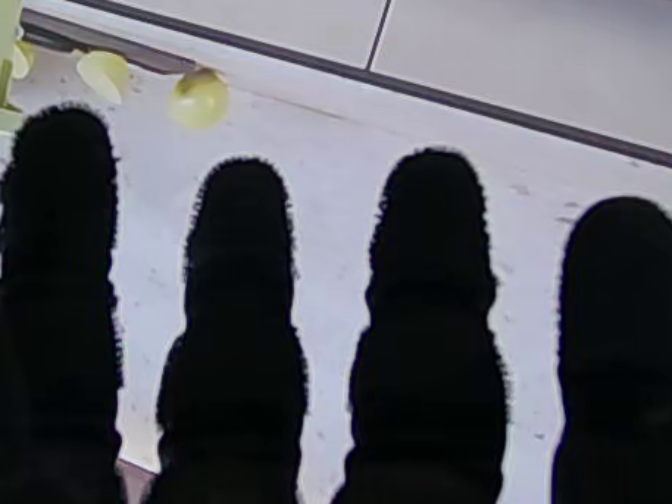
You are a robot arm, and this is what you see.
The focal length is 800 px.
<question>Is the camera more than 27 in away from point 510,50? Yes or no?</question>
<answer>No</answer>
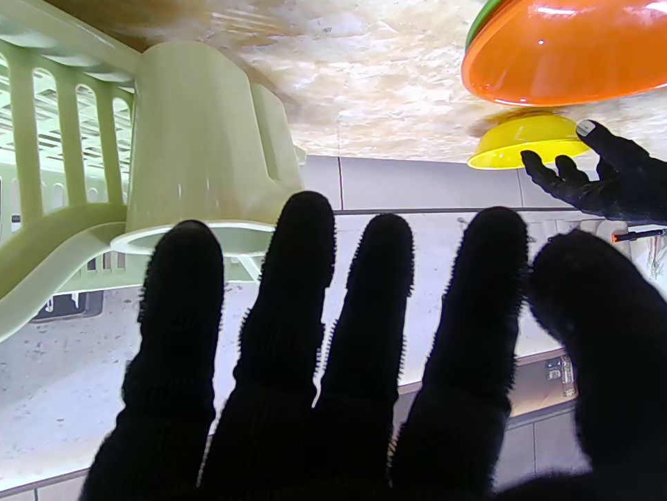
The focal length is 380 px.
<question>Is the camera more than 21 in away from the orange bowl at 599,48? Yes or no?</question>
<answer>No</answer>
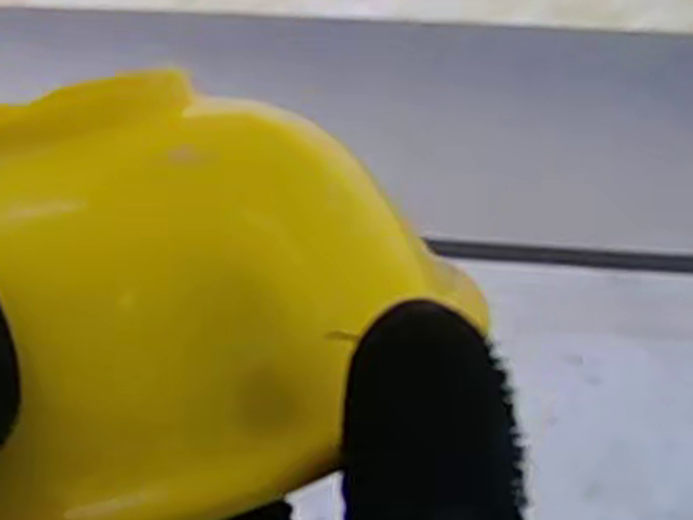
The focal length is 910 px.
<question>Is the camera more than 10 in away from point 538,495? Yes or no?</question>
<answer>Yes</answer>
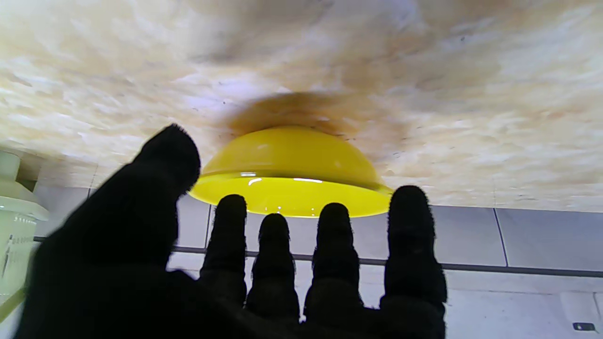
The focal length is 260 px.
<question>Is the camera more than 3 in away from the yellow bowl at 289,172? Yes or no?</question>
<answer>Yes</answer>
